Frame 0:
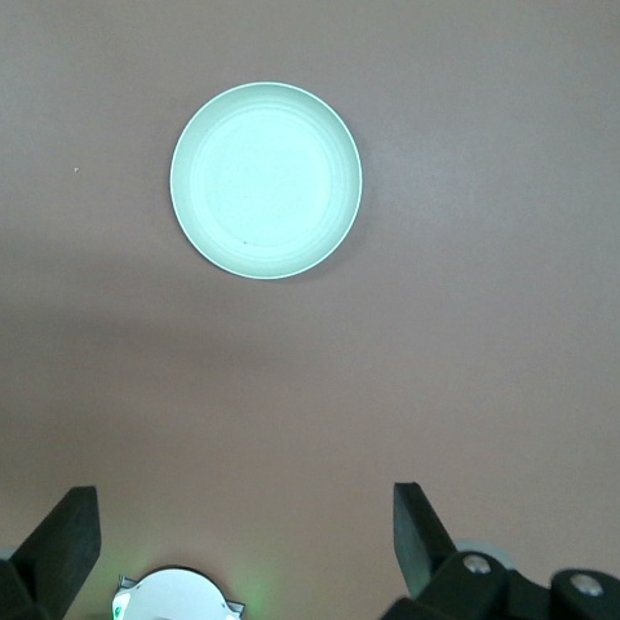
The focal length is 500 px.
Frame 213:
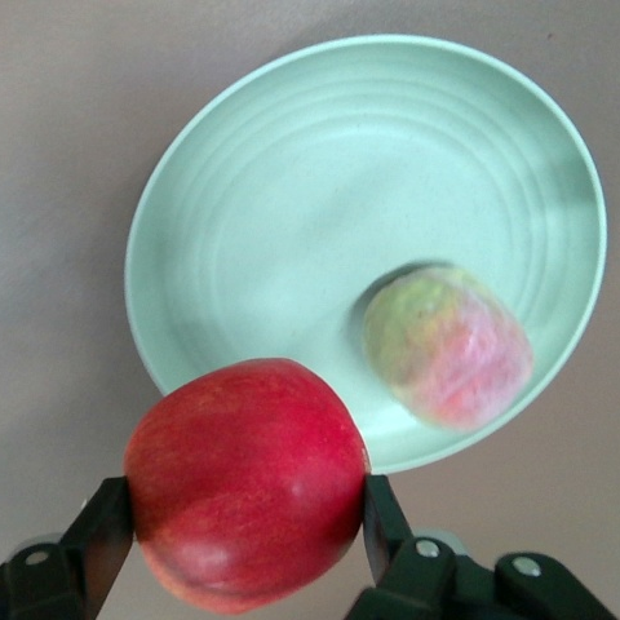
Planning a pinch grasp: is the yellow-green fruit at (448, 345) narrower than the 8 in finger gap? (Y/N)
Y
